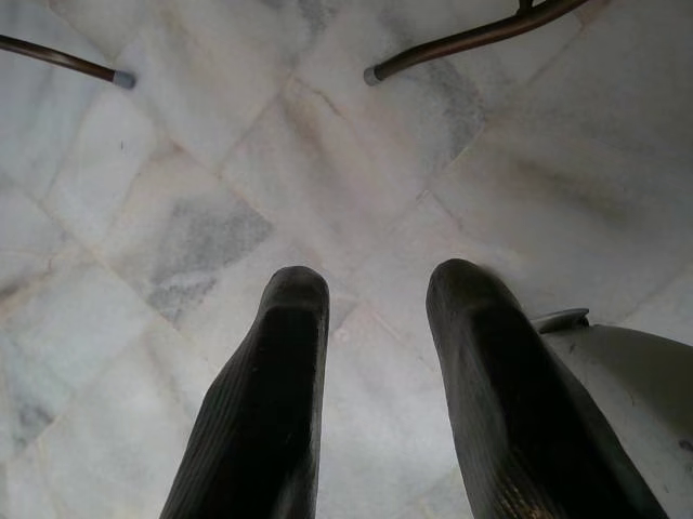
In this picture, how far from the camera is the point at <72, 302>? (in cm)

81.7cm, roughly.

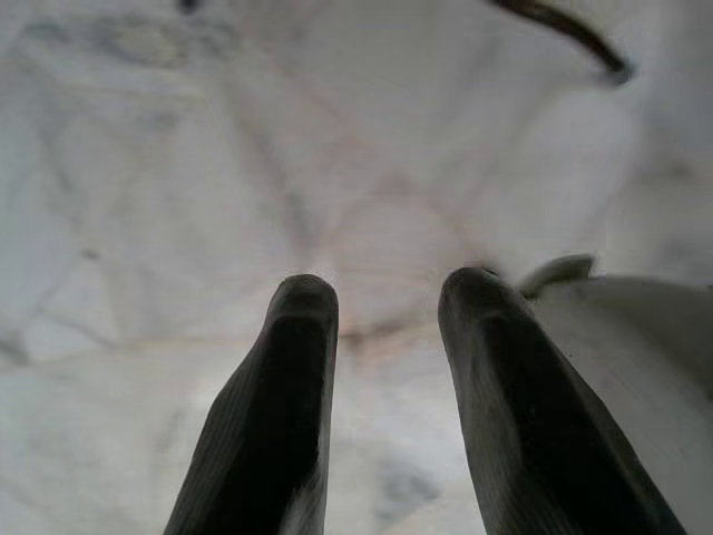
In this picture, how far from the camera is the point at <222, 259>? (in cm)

73.8cm, roughly.

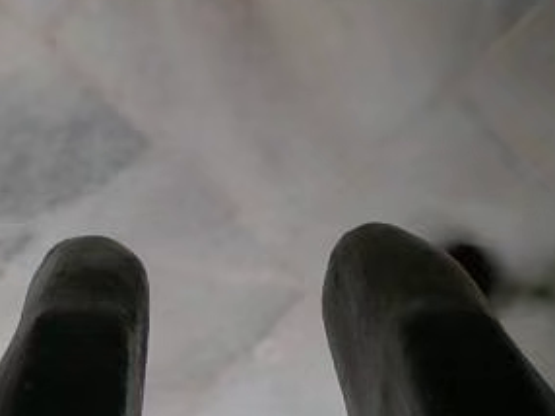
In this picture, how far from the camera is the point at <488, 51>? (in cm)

65.5cm, roughly.

